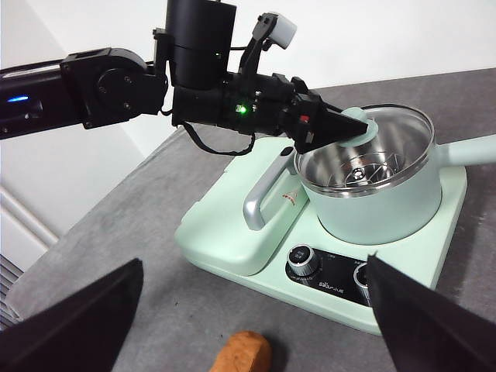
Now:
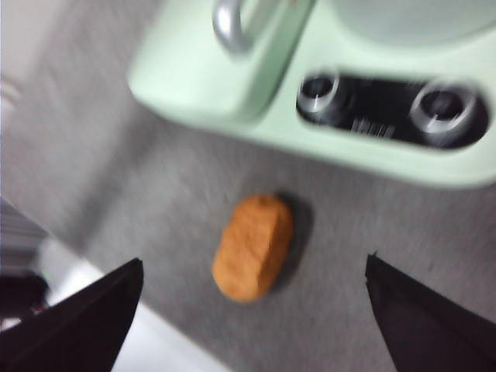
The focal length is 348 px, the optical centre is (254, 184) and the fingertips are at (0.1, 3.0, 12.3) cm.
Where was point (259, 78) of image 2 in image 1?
[264, 245]
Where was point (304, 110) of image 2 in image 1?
[290, 270]
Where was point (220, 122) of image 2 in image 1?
[233, 272]
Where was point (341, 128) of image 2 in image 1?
[312, 285]
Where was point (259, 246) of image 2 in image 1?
[244, 366]
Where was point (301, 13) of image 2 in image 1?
[296, 210]
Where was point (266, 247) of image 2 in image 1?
[249, 367]
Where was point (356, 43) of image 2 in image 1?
[326, 234]
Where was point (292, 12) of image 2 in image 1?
[291, 209]
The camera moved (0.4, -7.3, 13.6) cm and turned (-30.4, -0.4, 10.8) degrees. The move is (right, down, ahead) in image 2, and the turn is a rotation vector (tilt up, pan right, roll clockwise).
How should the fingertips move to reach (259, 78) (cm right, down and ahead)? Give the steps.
Same point in image 1: (264, 245)
Lens distortion: small
With the camera's turn undone = (264, 245) rotated by (30.4, 0.4, -10.8) degrees = (261, 52)
Shift in y = 52 − 78 = -26 px
Pixels from centre = 52 − 184 = -132 px
Depth = (focal length × move down − pixels from centre × move ahead) / shift = (348 × (-7.3) − (-132) × 13.6) / (-26) = (-2540.4 − (-1795.2)) / (-26) = -745.2 / (-26) = 28.7 cm
Right of the camera = (x − centre x) × depth / focal length = (259 − 254) × 28.7 / 348 = 0.4 cm
Down from the camera = (y − centre y) × depth / focal length = (78 − 184) × 28.7 / 348 = -8.7 cm
Offset = (right, down, depth) − fingertips = (0.4, -8.7, 28.7) − (0.1, 3.0, 12.3) = (0.3, -11.7, 16.4) cm
Is that point where the fingertips would close? no
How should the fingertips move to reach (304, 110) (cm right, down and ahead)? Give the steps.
Same point in image 1: (290, 270)
Lens distortion: small
With the camera's turn undone = (290, 270) rotated by (30.4, 0.4, -10.8) degrees = (291, 73)
Shift in y = 73 − 110 = -37 px
Pixels from centre = 73 − 184 = -111 px
Depth = (focal length × move down − pixels from centre × move ahead) / shift = (348 × (-7.3) − (-111) × 13.6) / (-37) = (-2540.4 − (-1509.6)) / (-37) = -1030.8 / (-37) = 27.9 cm
Right of the camera = (x − centre x) × depth / focal length = (304 − 254) × 27.9 / 348 = 4.0 cm
Down from the camera = (y − centre y) × depth / focal length = (110 − 184) × 27.9 / 348 = -5.9 cm
Offset = (right, down, depth) − fingertips = (4.0, -5.9, 27.9) − (0.1, 3.0, 12.3) = (3.9, -8.9, 15.6) cm
Is that point where the fingertips would close? no
